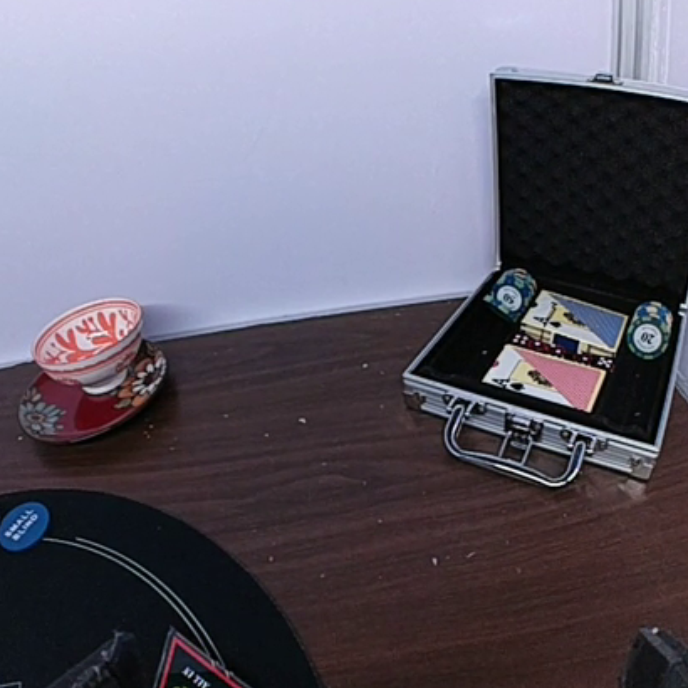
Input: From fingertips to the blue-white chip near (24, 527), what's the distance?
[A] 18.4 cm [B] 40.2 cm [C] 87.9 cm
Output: B
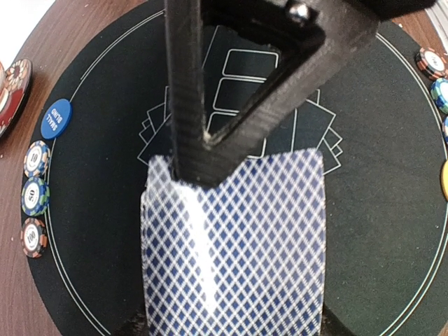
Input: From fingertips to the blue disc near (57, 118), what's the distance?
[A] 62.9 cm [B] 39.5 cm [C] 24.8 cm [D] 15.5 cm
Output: C
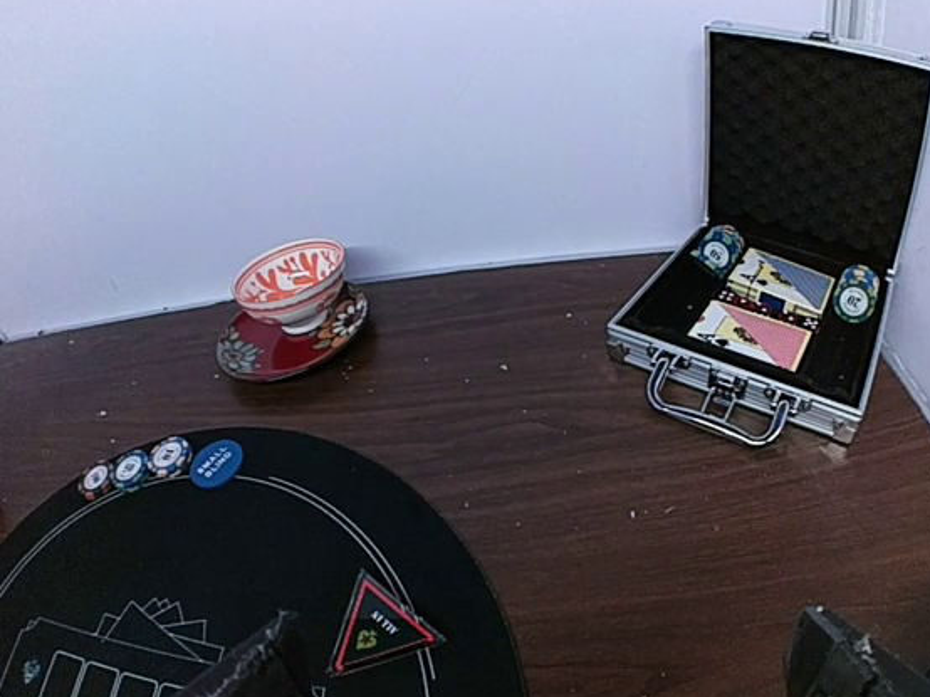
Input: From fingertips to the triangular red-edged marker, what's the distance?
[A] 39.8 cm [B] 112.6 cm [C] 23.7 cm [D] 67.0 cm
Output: C
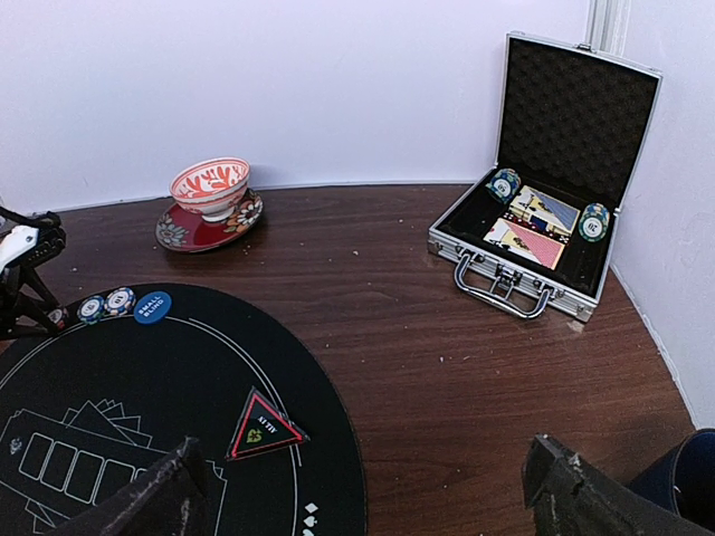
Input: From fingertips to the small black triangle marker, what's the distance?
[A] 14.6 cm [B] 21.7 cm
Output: B
